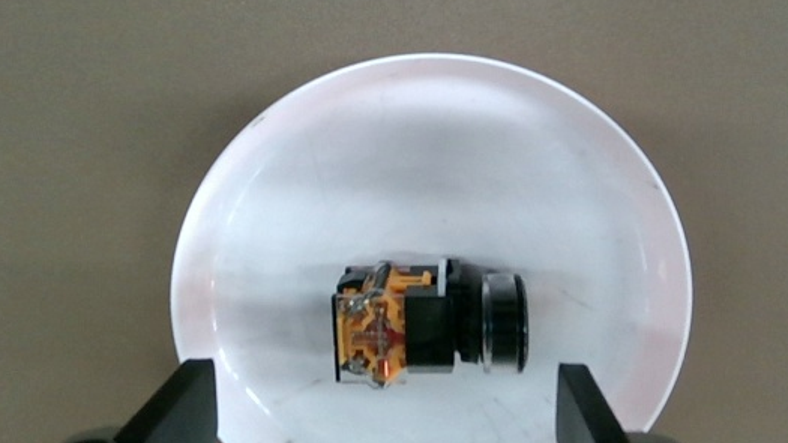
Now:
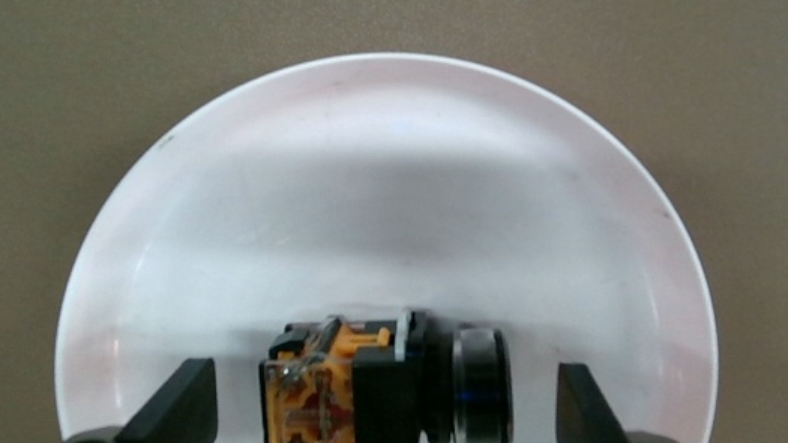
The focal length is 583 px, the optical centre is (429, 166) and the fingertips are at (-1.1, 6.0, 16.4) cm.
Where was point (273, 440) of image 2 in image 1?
[342, 354]
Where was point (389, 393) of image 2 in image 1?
[433, 321]
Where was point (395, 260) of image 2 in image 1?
[435, 217]
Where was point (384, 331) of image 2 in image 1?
[427, 273]
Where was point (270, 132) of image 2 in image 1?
[336, 113]
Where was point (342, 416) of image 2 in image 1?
[396, 338]
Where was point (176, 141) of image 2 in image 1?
[264, 122]
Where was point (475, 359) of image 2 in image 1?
[499, 297]
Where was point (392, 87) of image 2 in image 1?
[436, 79]
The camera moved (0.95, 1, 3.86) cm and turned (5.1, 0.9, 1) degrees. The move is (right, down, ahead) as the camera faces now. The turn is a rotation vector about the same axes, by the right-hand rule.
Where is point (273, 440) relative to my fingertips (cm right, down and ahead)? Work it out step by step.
Same point in image 1: (342, 354)
Lens distortion: small
With the camera's turn undone = (342, 354) rotated by (-5.1, -0.9, -1) degrees = (333, 415)
Parallax in x = 333 - 273 = 60 px
Pixels from centre = 333 - 429 = -96 px
Depth = (focal length * move right - pixels from centre * move ahead) / parallax = (583 * 0.95 - (-96) * 3.86) / 60 = (553.85 - (-370.56)) / 60 = 924.41 / 60 = 15.4 cm
Right of the camera = (x - centre x) * depth / focal length = (273 - 429) * 15.4 / 583 = -4.1 cm
Down from the camera = (y - centre y) * depth / focal length = (440 - 166) * 15.4 / 583 = 7.2 cm
From the fingertips = (right, down, depth) - fingertips = (-4.1, 7.2, 15.4) - (-1.1, 6.0, 16.4) = (-3.0, 1.2, -1.0) cm
Would the fingertips close on that exact spot? maybe
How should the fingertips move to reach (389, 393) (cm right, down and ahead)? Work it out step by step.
Same point in image 1: (433, 321)
Lens distortion: small
With the camera's turn undone = (433, 321) rotated by (-5.1, -0.9, -1) degrees = (427, 378)
Parallax in x = 427 - 389 = 38 px
Pixels from centre = 427 - 429 = -2 px
Depth = (focal length * move right - pixels from centre * move ahead) / parallax = (583 * 0.95 - (-2) * 3.86) / 38 = (553.85 - (-7.72)) / 38 = 561.57 / 38 = 14.8 cm
Right of the camera = (x - centre x) * depth / focal length = (389 - 429) * 14.8 / 583 = -1.0 cm
Down from the camera = (y - centre y) * depth / focal length = (393 - 166) * 14.8 / 583 = 5.8 cm
From the fingertips = (right, down, depth) - fingertips = (-1.0, 5.8, 14.8) - (-1.1, 6.0, 16.4) = (0.1, -0.2, -1.6) cm
Would the fingertips close on that exact spot? yes
